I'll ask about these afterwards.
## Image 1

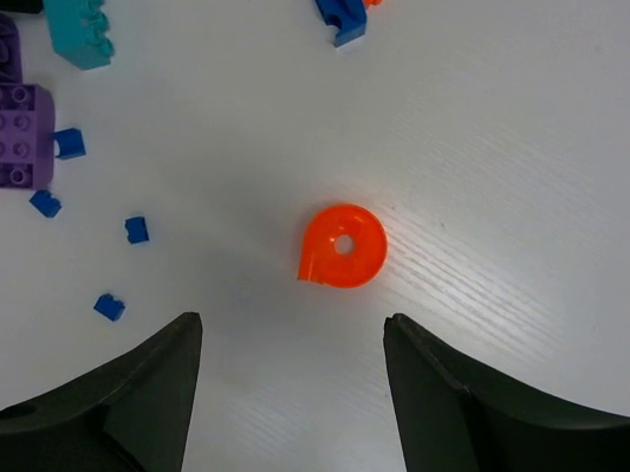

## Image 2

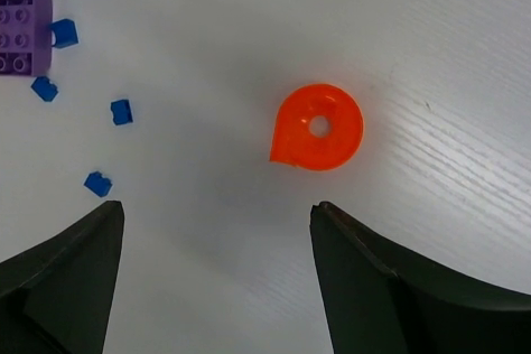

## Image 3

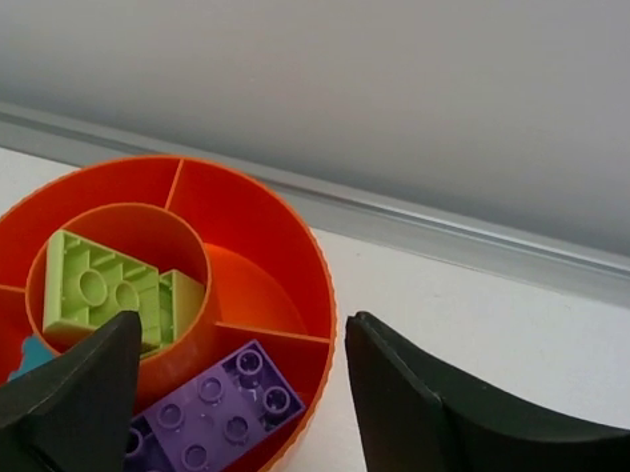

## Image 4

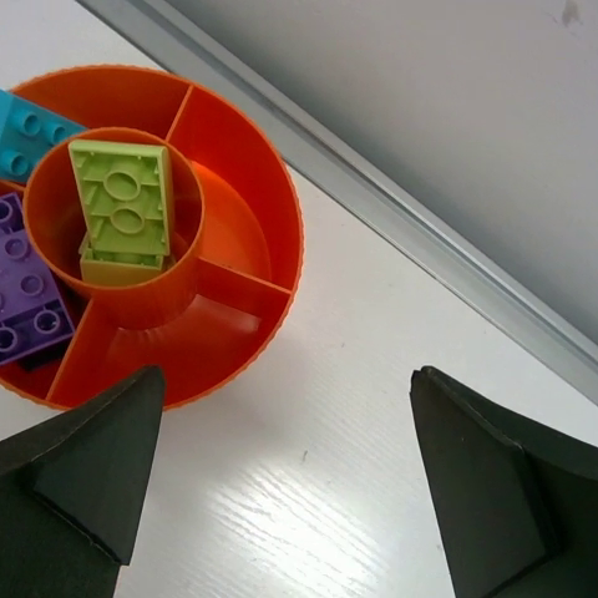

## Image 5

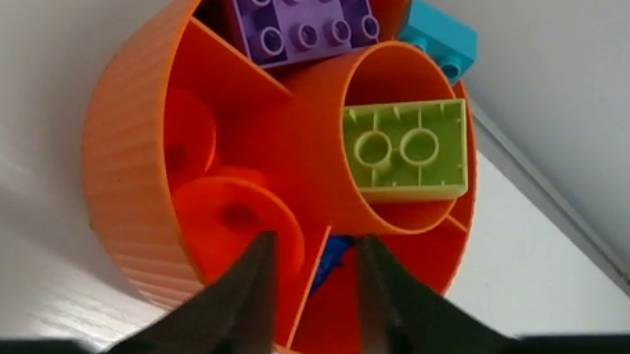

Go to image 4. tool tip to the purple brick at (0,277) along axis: 5.0 cm.
